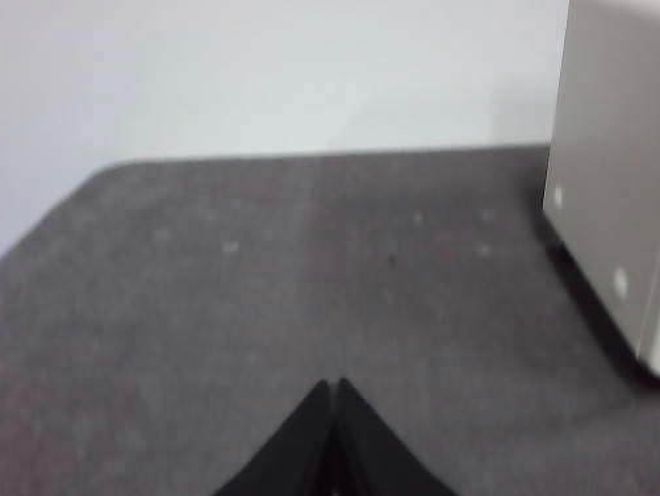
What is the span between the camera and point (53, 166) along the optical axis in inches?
28.76

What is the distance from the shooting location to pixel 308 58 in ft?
2.198

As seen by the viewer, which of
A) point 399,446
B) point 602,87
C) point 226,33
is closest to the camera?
point 399,446

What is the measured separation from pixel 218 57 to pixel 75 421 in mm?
453

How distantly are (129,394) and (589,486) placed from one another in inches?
10.10

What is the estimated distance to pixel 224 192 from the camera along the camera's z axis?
0.635 meters

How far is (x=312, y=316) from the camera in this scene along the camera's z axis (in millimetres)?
421

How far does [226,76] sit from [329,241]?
270 millimetres

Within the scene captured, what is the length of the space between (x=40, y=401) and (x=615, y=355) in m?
0.349

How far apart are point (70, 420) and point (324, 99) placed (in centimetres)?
46.3

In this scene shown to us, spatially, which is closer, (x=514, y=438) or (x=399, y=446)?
(x=399, y=446)

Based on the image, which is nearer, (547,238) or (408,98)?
(547,238)

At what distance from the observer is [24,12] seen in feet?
2.132

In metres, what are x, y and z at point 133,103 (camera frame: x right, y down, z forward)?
(-0.227, -0.167, 0.694)

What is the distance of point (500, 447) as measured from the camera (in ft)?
1.007

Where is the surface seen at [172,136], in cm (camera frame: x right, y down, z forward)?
(-18.6, -13.3, 71.2)

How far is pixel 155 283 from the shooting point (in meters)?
0.475

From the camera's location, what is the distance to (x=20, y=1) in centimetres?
64.5

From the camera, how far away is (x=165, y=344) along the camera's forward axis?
40.3 centimetres

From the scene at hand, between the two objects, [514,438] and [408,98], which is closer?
[514,438]

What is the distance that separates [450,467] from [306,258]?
237mm

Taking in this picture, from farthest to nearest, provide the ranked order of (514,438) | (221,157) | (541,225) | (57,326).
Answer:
(221,157) → (541,225) → (57,326) → (514,438)

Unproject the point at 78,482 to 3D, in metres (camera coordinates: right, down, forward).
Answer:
(-0.127, 0.118, 0.303)
